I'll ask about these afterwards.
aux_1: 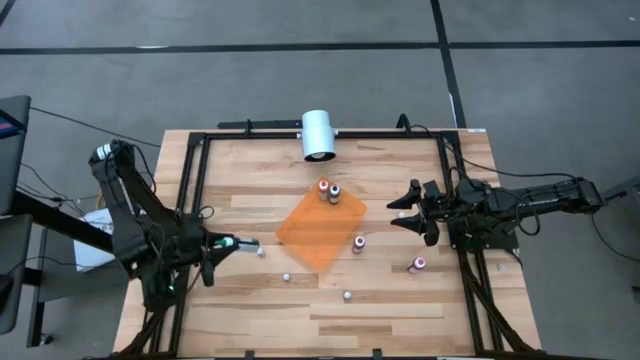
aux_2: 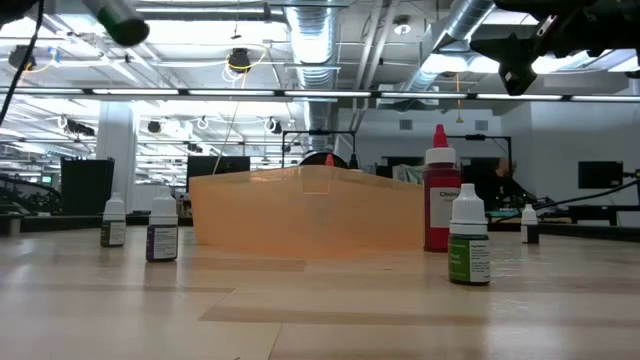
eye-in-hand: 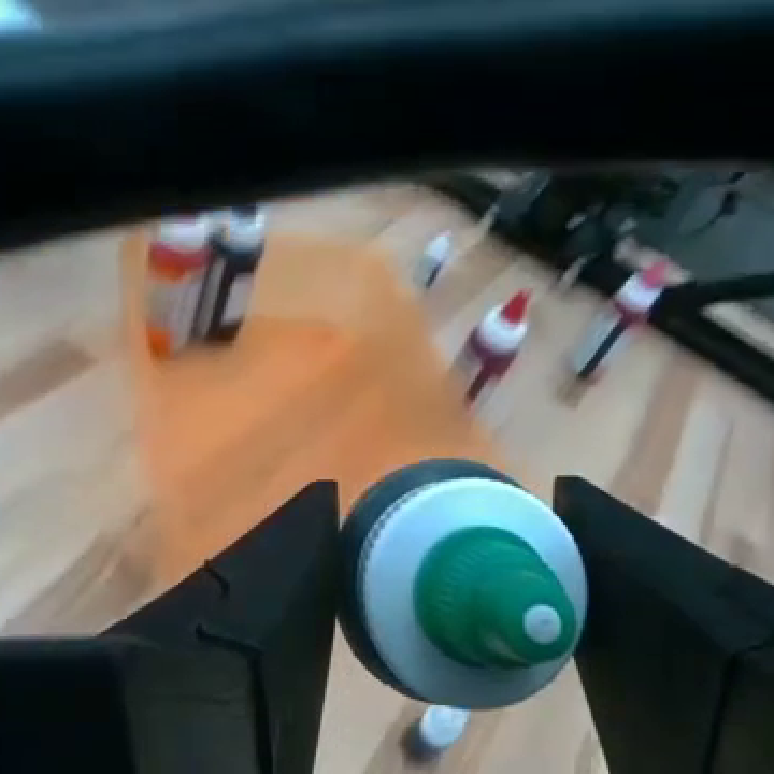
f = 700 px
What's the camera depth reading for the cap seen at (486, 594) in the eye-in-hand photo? 7.6 centimeters
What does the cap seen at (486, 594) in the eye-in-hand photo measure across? 1.8 centimeters
